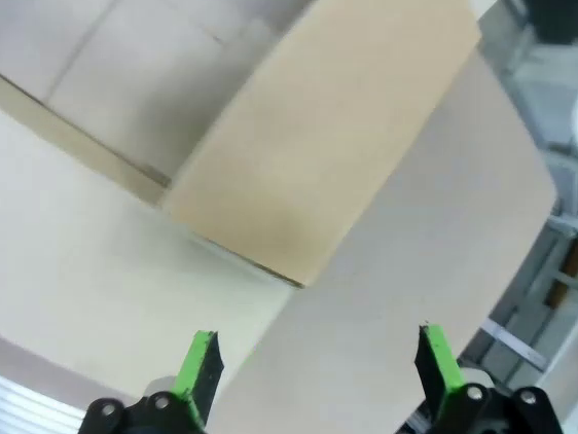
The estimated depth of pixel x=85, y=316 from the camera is 0.204 m.
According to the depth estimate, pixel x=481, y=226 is 0.454 m from the camera.
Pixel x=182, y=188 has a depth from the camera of 0.165 m.
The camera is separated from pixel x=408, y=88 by 0.219 m.
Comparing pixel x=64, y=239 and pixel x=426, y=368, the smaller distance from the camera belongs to pixel x=426, y=368.
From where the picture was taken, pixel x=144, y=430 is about 0.087 m away.
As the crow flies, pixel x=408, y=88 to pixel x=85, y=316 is 0.248 m.
